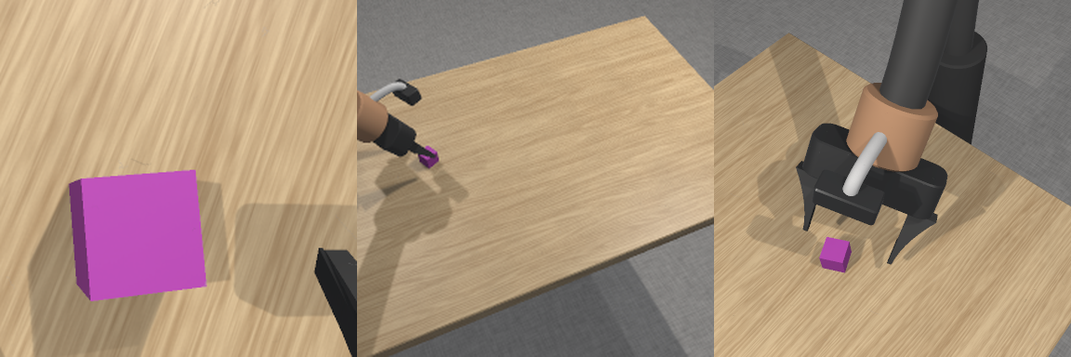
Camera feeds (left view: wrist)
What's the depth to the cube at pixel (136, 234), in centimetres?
about 12.1 centimetres
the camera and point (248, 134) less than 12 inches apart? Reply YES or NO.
YES
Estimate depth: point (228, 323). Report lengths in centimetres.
about 15.5 centimetres
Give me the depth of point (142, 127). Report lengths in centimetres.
about 15.0 centimetres
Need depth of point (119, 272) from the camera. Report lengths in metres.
about 0.119 metres
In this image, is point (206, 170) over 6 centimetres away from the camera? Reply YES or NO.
YES
